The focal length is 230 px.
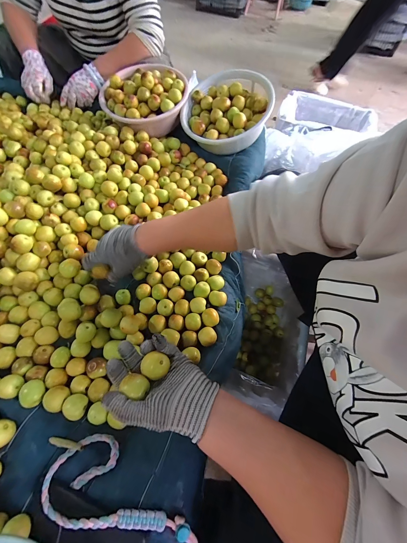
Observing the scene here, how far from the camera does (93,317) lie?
438mm

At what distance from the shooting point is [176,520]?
0.263 m

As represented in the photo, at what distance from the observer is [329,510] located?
0.219 meters

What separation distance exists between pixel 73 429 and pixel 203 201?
0.518 metres

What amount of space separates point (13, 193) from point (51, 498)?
54.0cm

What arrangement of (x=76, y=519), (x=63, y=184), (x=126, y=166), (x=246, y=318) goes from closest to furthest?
1. (x=76, y=519)
2. (x=63, y=184)
3. (x=126, y=166)
4. (x=246, y=318)

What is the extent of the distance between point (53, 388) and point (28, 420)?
1.98 inches

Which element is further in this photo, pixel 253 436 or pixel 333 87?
pixel 333 87

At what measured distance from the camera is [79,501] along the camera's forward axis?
0.285m

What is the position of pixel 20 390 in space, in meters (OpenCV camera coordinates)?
(-0.285, 0.185, 0.358)

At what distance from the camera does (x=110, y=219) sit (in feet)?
1.689

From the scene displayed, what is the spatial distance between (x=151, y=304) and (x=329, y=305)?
12.15 inches

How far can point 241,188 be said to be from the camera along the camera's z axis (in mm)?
569

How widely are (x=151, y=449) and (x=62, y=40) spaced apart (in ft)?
4.580

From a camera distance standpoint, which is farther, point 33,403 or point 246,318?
point 246,318

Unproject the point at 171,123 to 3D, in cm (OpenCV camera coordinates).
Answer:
(-9.0, -41.7, 64.6)

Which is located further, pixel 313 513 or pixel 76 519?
pixel 76 519

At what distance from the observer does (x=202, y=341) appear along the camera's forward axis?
0.414 metres

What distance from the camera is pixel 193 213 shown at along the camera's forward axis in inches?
14.93

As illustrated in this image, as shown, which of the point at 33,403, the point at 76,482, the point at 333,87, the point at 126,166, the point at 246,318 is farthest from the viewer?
the point at 333,87

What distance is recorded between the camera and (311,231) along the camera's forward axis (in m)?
0.283

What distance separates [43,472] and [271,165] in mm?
990

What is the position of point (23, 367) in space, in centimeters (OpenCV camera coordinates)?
(-29.9, 15.9, 38.3)
